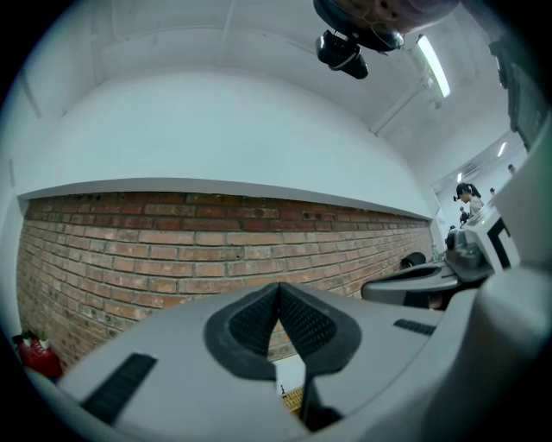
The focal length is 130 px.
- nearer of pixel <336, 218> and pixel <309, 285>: pixel <309, 285>
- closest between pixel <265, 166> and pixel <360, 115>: pixel <265, 166>
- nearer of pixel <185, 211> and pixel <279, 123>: pixel <185, 211>
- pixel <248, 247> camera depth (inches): 19.4
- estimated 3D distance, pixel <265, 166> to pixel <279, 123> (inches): 14.7
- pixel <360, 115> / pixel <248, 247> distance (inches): 98.0
